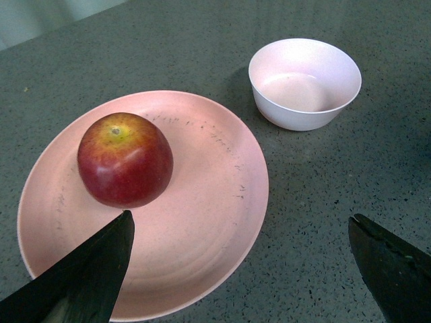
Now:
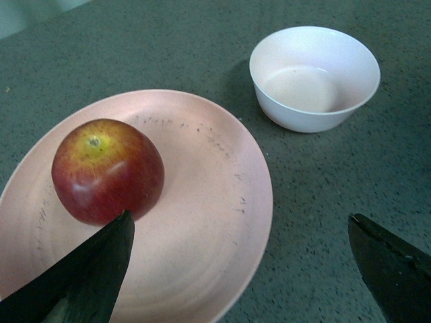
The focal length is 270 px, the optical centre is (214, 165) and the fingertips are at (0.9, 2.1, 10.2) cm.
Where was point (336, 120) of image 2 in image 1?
[324, 119]
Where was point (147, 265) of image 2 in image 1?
[157, 242]
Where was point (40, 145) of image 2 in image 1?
[60, 137]
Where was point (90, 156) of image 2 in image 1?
[113, 142]
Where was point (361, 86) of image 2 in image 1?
[346, 90]
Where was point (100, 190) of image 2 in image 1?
[121, 171]
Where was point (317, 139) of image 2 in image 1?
[308, 137]
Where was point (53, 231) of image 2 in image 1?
[71, 214]
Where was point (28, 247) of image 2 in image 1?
[49, 227]
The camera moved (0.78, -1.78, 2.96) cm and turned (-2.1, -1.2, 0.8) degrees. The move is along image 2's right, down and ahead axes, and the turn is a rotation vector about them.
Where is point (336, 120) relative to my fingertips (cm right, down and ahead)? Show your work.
In image 1: (324, 119)
Lens distortion: small
Without the rotation = (324, 119) rotated by (2.1, 1.2, -0.8) degrees = (331, 107)
Shift in y = 107 − 120 = -13 px
Pixels from centre = 107 − 165 = -58 px
Depth = (focal length × move down − pixels from centre × move ahead) / shift = (270 × (-1.78) − (-58) × 2.96) / (-13) = (-480.6 − (-171.68)) / (-13) = -308.92 / (-13) = 23.8 cm
Right of the camera = (x − centre x) × depth / focal length = (336 − 214) × 23.8 / 270 = 10.8 cm
Down from the camera = (y − centre y) × depth / focal length = (120 − 165) × 23.8 / 270 = -4.0 cm
From the fingertips = (right, down, depth) − fingertips = (10.8, -4.0, 23.8) − (0.9, 2.1, 10.2) = (9.9, -6.1, 13.6) cm
Between the fingers? no
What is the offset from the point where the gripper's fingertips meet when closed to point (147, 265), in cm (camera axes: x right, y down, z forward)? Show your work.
In image 1: (157, 242)
Lens distortion: small
Without the rotation = (157, 242) rotated by (2.1, 1.2, -0.8) degrees = (164, 232)
Shift in y = 232 − 265 = -33 px
Pixels from centre = 232 − 165 = 67 px
Depth = (focal length × move down − pixels from centre × move ahead) / shift = (270 × (-1.78) − 67 × 2.96) / (-33) = (-480.6 − 198.32) / (-33) = -678.92 / (-33) = 20.6 cm
Right of the camera = (x − centre x) × depth / focal length = (147 − 214) × 20.6 / 270 = -5.1 cm
Down from the camera = (y − centre y) × depth / focal length = (265 − 165) × 20.6 / 270 = 7.6 cm
From the fingertips = (right, down, depth) − fingertips = (-5.1, 7.6, 20.6) − (0.9, 2.1, 10.2) = (-6.0, 5.5, 10.4) cm
Between the fingers? no
